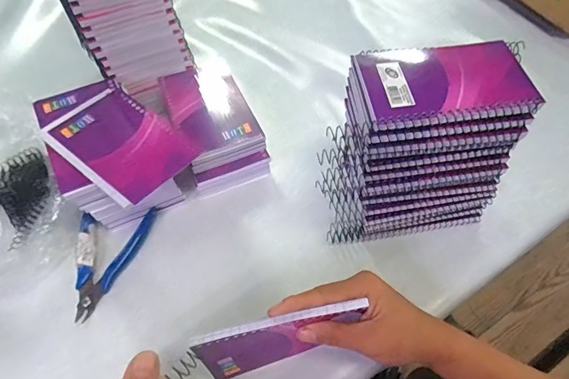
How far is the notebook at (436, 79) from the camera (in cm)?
30.6
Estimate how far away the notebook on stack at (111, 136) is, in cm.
36.8
